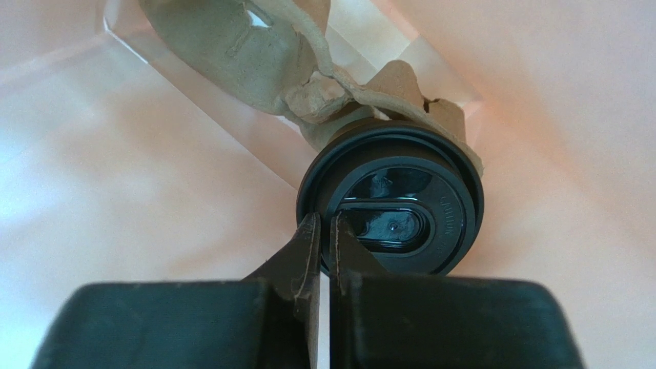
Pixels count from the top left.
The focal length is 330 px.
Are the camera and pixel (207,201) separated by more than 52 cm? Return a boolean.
false
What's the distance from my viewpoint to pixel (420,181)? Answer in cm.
14.2 cm
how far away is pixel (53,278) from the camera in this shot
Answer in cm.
18.4 cm
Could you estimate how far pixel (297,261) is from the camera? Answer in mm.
91 mm
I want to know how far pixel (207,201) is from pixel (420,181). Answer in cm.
15.5 cm
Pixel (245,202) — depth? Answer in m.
0.251 m
